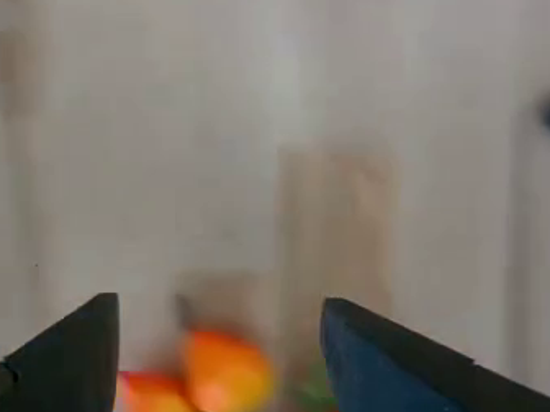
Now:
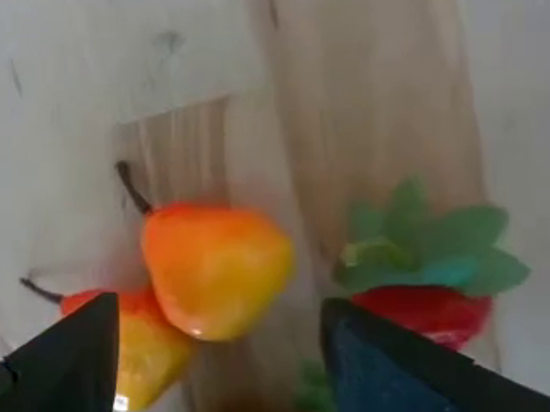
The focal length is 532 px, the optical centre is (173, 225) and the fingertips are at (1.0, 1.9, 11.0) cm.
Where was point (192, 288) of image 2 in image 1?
[211, 385]
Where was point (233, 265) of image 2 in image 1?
[238, 378]
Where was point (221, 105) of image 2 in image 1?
[248, 277]
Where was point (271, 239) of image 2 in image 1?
[262, 368]
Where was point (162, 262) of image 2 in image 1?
[195, 364]
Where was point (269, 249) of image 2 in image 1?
[260, 373]
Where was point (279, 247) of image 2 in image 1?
[266, 374]
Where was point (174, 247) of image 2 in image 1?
[203, 357]
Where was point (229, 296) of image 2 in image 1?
[233, 396]
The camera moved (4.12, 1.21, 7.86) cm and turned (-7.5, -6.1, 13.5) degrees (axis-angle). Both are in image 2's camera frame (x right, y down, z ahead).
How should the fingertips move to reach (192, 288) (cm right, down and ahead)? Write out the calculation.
In image 1: (211, 385)
Lens distortion: small
Corrected for the turn = (211, 385) rotated by (7.5, 6.1, -13.5) degrees = (294, 295)
Disparity in x = 294 - 192 = 102 px
Pixels from centre = 294 - 173 = 121 px
Depth = (focal length * move right - pixels from centre * move ahead) / disparity = (532 * 4.12 - 121 * 7.86) / 102 = (2191.84 - 951.06) / 102 = 1240.78 / 102 = 12.2 cm
Right of the camera = (x - centre x) * depth / focal length = (192 - 173) * 12.2 / 532 = 0.4 cm
Down from the camera = (y - centre y) * depth / focal length = (288 - 225) * 12.2 / 532 = 1.4 cm
From the fingertips = (right, down, depth) - fingertips = (0.4, 1.4, 12.2) - (1.0, 1.9, 11.0) = (-0.6, -0.5, 1.2) cm
Would the fingertips close on that exact spot? maybe
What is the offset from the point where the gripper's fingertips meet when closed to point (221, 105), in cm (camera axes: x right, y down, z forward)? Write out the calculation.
In image 1: (248, 277)
Lens distortion: small
Corrected for the turn = (248, 277) rotated by (7.5, 6.1, -13.5) degrees = (308, 182)
Disparity in x = 308 - 221 = 87 px
Pixels from centre = 308 - 173 = 135 px
Depth = (focal length * move right - pixels from centre * move ahead) / disparity = (532 * 4.12 - 135 * 7.86) / 87 = (2191.84 - 1061.1) / 87 = 1130.74 / 87 = 13.0 cm
Right of the camera = (x - centre x) * depth / focal length = (221 - 173) * 13.0 / 532 = 1.2 cm
Down from the camera = (y - centre y) * depth / focal length = (105 - 225) * 13.0 / 532 = -2.9 cm
From the fingertips = (right, down, depth) - fingertips = (1.2, -2.9, 13.0) - (1.0, 1.9, 11.0) = (0.2, -4.8, 2.0) cm
Would the fingertips close on that exact spot? no
